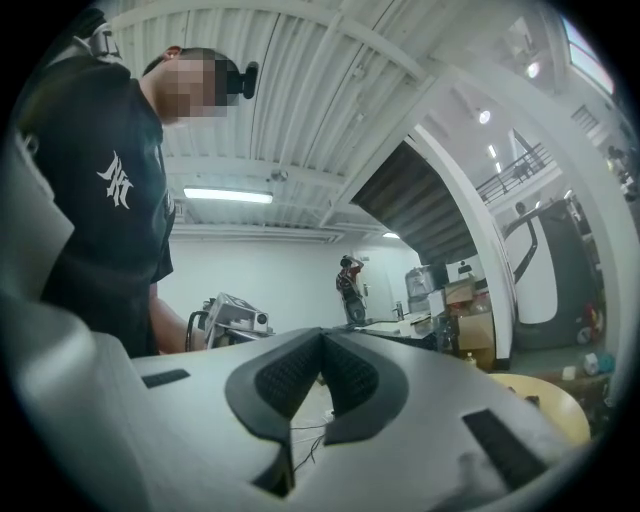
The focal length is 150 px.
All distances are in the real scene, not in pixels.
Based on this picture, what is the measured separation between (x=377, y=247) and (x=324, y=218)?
2265 mm

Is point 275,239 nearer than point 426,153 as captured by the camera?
No

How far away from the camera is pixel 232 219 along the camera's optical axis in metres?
2.769

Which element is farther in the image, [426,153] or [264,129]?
[264,129]

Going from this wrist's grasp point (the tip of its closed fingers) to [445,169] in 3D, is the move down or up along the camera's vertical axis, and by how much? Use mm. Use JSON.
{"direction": "up", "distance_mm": 794}

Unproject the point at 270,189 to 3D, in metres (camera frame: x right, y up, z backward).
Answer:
(-0.753, 1.036, -2.234)

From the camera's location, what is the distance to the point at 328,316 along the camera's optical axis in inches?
119.26

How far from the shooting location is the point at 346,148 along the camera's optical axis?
1.713 m

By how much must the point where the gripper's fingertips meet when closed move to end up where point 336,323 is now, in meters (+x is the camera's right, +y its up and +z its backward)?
(0.392, -1.392, -2.925)

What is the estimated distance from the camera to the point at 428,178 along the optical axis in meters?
1.690

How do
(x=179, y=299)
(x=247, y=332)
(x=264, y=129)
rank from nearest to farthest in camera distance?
(x=247, y=332) → (x=264, y=129) → (x=179, y=299)

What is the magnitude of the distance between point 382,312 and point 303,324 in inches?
81.46

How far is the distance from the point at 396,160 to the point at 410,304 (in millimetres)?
2100

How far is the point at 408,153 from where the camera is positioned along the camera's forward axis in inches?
61.27

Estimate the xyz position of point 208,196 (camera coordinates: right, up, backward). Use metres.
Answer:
(-1.403, 0.750, -1.627)

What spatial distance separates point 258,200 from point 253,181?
1.324 ft

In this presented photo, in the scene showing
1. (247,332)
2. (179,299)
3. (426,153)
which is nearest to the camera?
(247,332)

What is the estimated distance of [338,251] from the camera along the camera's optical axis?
12.168 ft

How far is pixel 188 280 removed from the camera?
7.472 feet

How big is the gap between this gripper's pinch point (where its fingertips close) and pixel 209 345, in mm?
178

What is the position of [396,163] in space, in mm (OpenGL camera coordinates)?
(1054, 1235, -1735)

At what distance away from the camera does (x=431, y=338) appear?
0.613 m

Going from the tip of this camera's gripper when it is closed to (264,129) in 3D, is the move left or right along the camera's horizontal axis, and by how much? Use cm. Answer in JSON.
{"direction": "left", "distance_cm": 58.8}

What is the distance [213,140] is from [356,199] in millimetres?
2202

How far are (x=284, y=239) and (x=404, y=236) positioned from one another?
2425 mm

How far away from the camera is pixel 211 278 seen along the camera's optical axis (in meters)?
2.456

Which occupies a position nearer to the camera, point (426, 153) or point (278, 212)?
point (426, 153)
